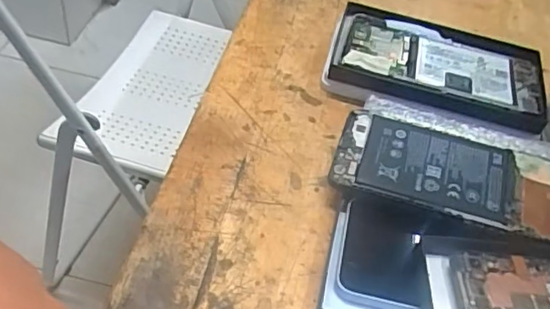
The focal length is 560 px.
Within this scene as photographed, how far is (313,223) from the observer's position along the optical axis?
365 millimetres

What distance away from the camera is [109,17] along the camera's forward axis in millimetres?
1751

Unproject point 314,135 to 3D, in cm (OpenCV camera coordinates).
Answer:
(3.0, -1.4, 42.7)

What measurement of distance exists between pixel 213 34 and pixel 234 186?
0.663 meters

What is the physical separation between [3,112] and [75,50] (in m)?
0.264

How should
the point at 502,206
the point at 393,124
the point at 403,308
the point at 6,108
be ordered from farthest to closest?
the point at 6,108, the point at 393,124, the point at 502,206, the point at 403,308

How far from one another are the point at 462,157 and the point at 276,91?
0.513 feet

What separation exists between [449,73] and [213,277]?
253mm

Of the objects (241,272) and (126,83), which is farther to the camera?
(126,83)

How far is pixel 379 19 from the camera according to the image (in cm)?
48.9

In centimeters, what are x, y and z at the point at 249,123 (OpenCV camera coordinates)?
(-1.9, -2.3, 42.6)

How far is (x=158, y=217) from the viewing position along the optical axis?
1.143 feet

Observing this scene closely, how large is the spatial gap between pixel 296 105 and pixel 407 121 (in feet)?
0.296

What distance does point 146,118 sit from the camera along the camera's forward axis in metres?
0.858

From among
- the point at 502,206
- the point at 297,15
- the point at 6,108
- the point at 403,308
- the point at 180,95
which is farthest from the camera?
the point at 6,108

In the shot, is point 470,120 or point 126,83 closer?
point 470,120

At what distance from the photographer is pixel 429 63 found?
0.455m

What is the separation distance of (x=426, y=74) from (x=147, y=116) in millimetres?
516

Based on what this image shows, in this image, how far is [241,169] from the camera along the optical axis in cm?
39.0

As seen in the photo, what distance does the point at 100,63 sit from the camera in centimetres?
160.4

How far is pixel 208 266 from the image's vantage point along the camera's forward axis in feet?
1.086

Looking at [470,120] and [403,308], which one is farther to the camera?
[470,120]

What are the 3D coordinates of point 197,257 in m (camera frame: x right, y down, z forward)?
(-0.046, 0.062, 0.334)
